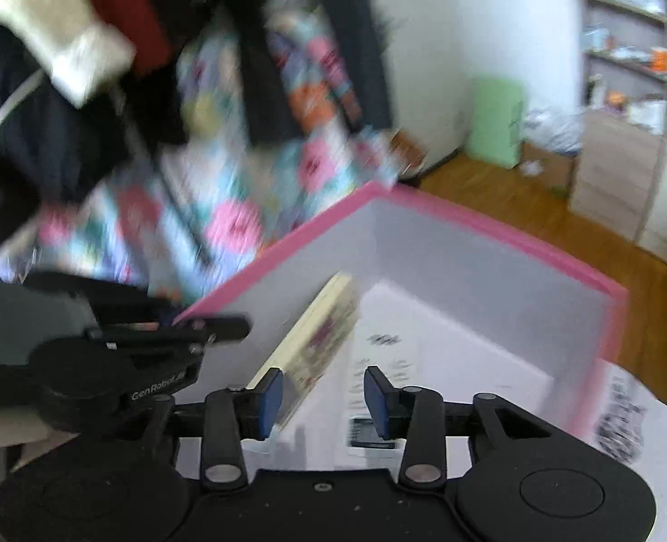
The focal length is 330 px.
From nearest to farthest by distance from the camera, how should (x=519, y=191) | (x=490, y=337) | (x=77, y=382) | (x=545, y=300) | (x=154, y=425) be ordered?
1. (x=154, y=425)
2. (x=77, y=382)
3. (x=545, y=300)
4. (x=490, y=337)
5. (x=519, y=191)

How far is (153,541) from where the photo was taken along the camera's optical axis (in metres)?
0.032

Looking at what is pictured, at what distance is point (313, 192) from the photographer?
39.57 inches

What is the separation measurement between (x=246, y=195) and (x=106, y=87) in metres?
0.445

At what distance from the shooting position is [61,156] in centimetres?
33.4

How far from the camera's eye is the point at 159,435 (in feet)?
0.213

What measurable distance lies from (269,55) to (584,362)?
888 mm

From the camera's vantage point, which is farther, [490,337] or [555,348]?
[490,337]

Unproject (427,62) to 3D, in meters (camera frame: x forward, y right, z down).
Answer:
(1.563, 0.521, -1.164)

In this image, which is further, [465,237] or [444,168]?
[444,168]

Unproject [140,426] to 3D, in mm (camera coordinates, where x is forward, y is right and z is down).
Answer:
(70, -50, 39)

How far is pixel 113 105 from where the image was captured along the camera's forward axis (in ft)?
1.333

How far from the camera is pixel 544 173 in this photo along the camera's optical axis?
1624 mm

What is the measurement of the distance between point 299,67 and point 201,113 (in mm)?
343

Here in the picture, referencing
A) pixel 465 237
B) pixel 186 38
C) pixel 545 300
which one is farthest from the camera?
pixel 186 38

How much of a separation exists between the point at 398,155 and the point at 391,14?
733 mm

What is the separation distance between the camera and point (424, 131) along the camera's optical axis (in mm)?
1798

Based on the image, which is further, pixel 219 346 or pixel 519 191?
pixel 519 191

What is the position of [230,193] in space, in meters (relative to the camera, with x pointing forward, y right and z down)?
(0.739, -0.235, -0.181)

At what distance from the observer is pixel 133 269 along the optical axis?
684 mm

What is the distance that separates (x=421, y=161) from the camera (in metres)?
1.527

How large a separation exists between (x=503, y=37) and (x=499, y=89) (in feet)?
1.148

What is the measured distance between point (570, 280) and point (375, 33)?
73.9 centimetres
